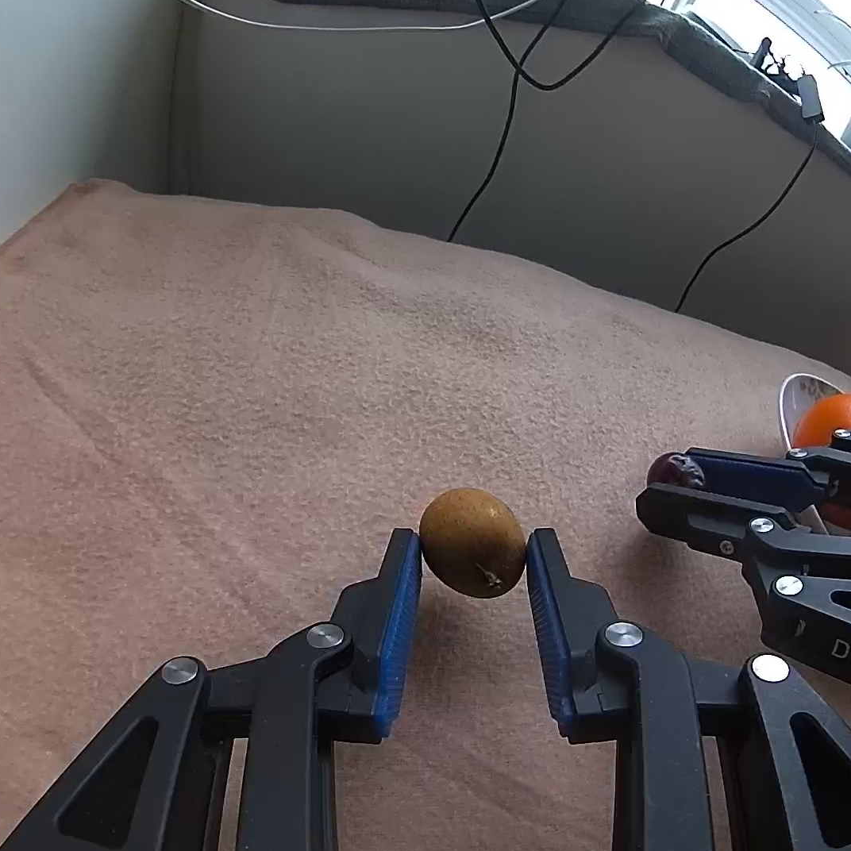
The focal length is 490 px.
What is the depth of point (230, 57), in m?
0.26
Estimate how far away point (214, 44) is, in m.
0.25
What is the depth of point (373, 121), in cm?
31.9
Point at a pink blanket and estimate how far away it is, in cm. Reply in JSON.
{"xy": [172, 421], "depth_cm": 13.8}
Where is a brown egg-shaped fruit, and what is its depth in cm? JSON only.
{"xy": [472, 536], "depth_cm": 11.5}
